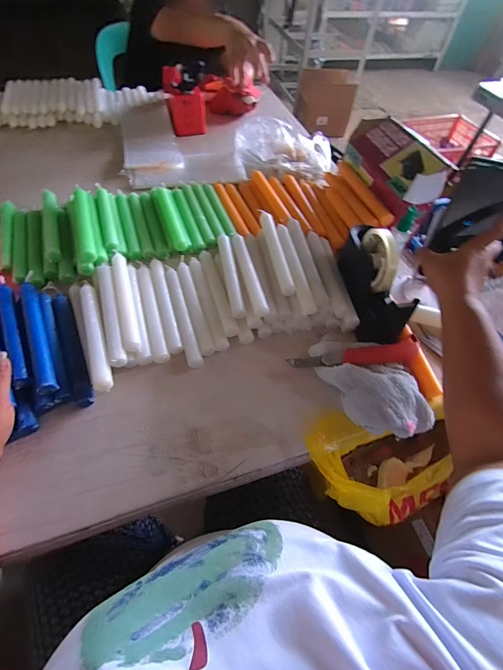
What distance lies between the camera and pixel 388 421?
0.413 m

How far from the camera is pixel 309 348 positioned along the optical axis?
48.0cm

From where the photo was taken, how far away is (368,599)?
0.202m

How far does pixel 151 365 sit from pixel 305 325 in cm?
24.3

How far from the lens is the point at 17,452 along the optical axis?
1.261 feet

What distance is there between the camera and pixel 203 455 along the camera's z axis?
0.396m

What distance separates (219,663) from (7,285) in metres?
0.552

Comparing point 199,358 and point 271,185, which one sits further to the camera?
point 271,185

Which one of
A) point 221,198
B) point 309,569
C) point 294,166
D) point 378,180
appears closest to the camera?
point 309,569

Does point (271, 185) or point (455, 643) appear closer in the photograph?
point (455, 643)

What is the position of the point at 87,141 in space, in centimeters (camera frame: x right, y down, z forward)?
(-43.1, -50.9, 84.0)

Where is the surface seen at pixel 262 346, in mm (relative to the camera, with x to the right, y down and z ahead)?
(17, 17, 488)

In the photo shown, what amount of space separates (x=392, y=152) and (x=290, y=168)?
0.218 meters

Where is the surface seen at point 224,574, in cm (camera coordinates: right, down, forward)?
(-2.1, 18.9, 25.1)

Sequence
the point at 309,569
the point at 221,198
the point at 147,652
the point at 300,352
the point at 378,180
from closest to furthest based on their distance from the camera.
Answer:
the point at 147,652 < the point at 309,569 < the point at 300,352 < the point at 378,180 < the point at 221,198

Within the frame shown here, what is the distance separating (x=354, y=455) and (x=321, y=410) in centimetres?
21.0

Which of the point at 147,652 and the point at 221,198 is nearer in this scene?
the point at 147,652

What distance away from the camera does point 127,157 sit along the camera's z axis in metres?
0.761

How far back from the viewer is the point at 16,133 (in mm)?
833

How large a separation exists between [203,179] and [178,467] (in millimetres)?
632

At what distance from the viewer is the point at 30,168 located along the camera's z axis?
2.518 feet

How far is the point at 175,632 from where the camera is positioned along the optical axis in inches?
8.69

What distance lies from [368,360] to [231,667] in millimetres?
364
